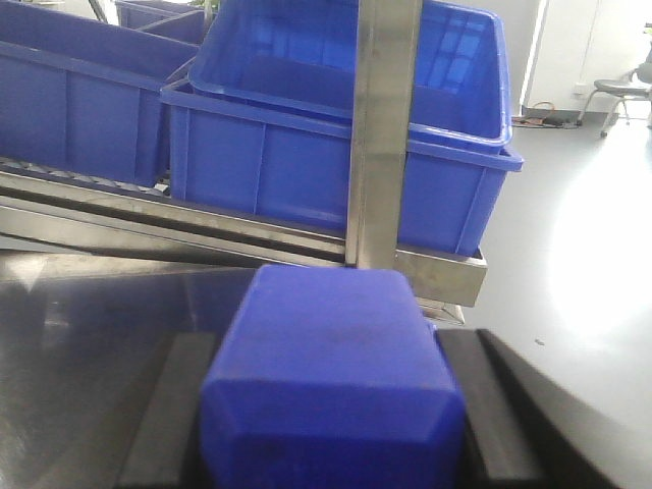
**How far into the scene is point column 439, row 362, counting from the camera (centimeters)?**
Roughly 8.5 cm from the viewpoint.

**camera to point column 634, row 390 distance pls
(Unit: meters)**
Close to 1.462 m.

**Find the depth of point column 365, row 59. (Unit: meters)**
Roughly 0.508 m from the viewpoint.

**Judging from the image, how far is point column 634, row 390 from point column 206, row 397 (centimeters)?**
Looks like 171.2 cm.

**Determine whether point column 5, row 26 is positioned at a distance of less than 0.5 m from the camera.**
No

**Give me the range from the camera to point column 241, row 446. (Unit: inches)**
That's 2.9 in.

